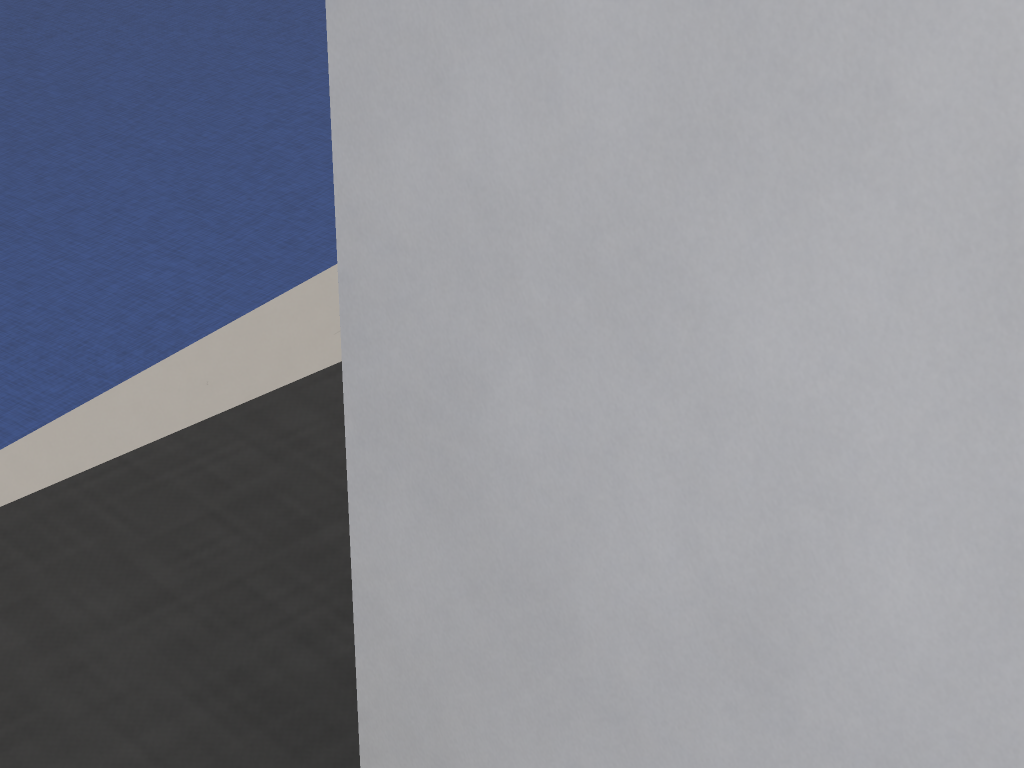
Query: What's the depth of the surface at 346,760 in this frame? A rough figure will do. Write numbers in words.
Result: Forty centimetres
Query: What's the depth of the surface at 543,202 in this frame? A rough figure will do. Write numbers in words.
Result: Twenty-three centimetres
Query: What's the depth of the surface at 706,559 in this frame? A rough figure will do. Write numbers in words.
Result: Twenty-three centimetres
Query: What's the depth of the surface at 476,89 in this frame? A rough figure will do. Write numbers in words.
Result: Twenty-four centimetres
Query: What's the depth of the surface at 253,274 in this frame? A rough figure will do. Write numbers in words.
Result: Two hundred fifty-five centimetres
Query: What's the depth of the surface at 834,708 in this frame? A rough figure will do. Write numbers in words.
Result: Twenty-two centimetres
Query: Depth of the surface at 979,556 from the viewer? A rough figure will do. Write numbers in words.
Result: Nineteen centimetres
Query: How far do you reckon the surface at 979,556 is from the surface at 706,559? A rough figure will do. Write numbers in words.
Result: Four centimetres
